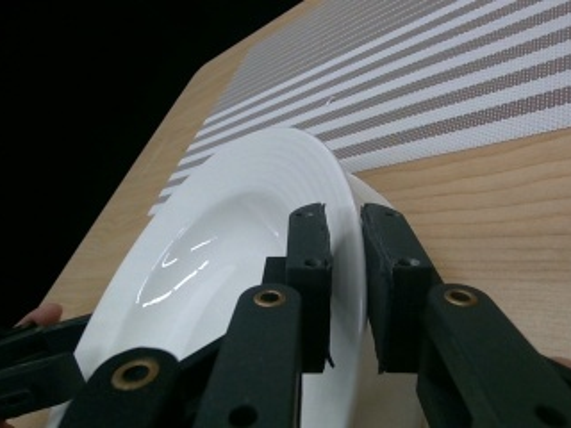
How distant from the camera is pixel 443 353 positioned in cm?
6.2

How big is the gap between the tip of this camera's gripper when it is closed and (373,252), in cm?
2.8

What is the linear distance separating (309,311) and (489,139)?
15.3 cm

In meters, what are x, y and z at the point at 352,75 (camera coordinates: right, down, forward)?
(0.055, -0.112, 0.311)

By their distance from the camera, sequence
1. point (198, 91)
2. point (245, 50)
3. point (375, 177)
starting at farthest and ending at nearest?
point (198, 91) > point (245, 50) > point (375, 177)

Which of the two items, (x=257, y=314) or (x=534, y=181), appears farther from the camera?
(x=534, y=181)

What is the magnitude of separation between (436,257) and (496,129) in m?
0.07

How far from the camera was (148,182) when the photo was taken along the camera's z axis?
513 mm

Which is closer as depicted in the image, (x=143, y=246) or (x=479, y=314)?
(x=479, y=314)

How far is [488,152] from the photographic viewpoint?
0.18m

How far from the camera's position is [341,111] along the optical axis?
29.1cm

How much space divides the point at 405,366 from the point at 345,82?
276 mm

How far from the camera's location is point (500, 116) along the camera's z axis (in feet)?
0.61

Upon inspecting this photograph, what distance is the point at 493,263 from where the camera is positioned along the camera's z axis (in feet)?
0.48

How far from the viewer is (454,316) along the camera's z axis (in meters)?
0.06

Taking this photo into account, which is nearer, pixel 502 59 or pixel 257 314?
pixel 257 314

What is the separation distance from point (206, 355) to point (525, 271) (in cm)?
12.5

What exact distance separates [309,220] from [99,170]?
1354mm

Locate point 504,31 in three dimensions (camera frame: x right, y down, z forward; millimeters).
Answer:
(129, -108, 219)

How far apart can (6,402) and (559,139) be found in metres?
0.28

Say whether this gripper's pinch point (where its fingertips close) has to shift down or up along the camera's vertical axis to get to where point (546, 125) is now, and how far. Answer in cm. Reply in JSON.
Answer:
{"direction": "up", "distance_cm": 4.6}

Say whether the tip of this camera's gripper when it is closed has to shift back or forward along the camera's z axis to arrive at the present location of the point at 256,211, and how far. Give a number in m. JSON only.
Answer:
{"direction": "forward", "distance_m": 0.081}

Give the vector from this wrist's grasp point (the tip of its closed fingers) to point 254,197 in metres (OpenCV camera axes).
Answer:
(-0.031, -0.015, 0.078)

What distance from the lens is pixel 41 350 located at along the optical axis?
0.25 m

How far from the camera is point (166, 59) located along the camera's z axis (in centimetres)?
136.3

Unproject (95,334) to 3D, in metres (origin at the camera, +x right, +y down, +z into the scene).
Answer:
(-0.108, 0.069, 0.228)

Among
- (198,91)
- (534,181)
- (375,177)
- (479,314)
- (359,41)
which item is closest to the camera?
(479,314)
